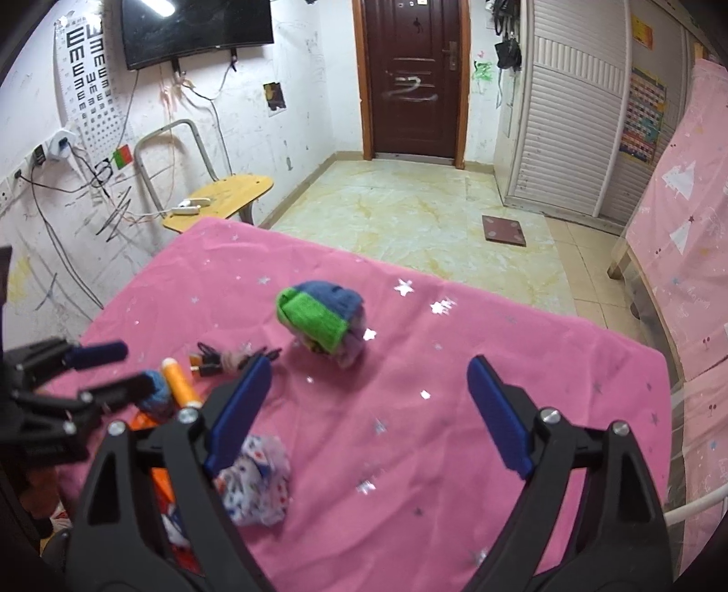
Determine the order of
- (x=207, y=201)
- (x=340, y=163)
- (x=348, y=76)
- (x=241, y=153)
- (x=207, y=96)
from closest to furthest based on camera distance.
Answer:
1. (x=207, y=201)
2. (x=207, y=96)
3. (x=241, y=153)
4. (x=348, y=76)
5. (x=340, y=163)

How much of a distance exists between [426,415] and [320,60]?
2529 mm

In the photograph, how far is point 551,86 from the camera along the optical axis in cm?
105.9

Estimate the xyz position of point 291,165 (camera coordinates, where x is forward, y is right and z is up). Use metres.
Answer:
(1.789, -0.546, 0.856)

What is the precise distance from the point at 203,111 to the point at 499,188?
6.570ft

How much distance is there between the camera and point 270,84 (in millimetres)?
1306

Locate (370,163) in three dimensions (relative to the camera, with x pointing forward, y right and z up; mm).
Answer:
(2338, 9, 1108)

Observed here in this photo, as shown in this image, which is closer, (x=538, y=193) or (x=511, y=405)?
(x=511, y=405)

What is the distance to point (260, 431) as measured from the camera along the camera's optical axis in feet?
0.492

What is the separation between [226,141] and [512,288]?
5.197 feet

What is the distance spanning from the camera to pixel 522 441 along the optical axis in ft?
0.205

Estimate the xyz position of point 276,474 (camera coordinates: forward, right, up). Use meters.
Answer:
(0.113, -0.047, -0.094)

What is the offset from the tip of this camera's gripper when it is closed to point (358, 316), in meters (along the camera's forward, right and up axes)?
(0.042, -0.007, 0.019)

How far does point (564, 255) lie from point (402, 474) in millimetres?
1721

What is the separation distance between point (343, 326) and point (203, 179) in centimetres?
124.7

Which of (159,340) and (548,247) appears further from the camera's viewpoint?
(548,247)

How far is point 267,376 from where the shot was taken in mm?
103

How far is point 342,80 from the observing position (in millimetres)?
1894

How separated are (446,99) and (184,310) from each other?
7.926 feet

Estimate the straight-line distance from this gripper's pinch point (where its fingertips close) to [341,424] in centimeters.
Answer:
5.5

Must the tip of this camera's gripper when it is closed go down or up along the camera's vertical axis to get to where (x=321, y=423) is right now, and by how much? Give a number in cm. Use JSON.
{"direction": "down", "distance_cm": 4.6}

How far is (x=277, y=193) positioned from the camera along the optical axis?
5.559 feet

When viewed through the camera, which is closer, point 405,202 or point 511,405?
point 511,405

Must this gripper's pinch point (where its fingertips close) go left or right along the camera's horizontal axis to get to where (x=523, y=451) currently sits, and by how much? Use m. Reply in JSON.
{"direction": "right", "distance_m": 0.042}

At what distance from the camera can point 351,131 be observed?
2.252 metres

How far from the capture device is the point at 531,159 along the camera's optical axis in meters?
1.454

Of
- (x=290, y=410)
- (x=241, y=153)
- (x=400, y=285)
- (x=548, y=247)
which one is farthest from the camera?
(x=548, y=247)
